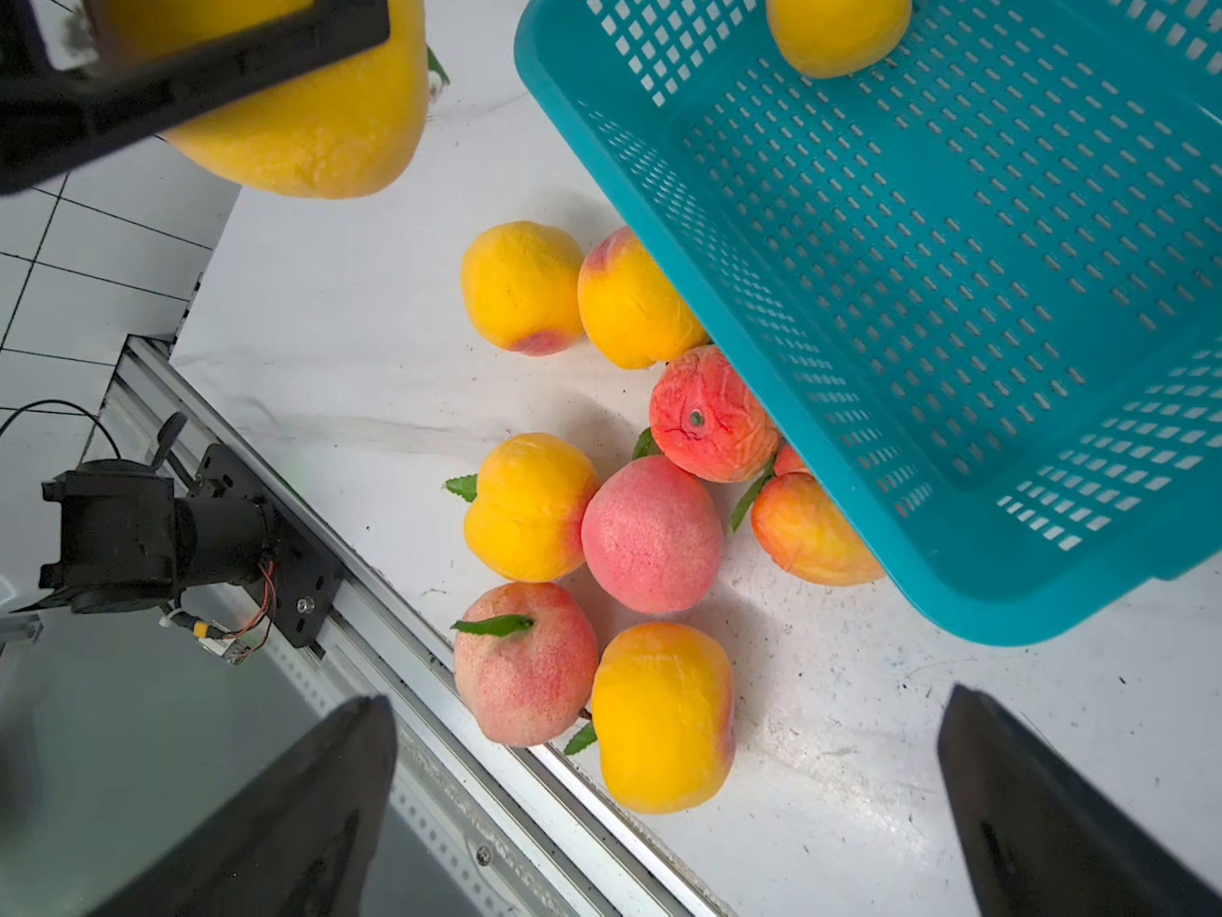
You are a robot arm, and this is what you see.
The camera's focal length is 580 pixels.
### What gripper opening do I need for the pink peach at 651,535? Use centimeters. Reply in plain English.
Edge to edge, the pink peach at 651,535 spans 7.2 cm.

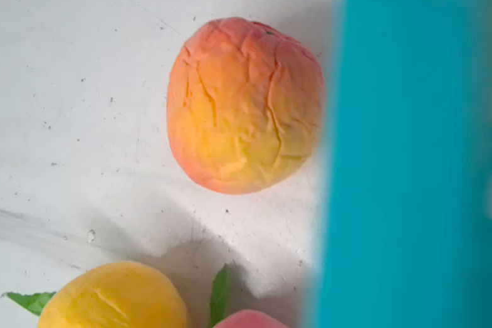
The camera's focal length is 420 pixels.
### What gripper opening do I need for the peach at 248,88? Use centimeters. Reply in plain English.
Edge to edge, the peach at 248,88 spans 6.2 cm.

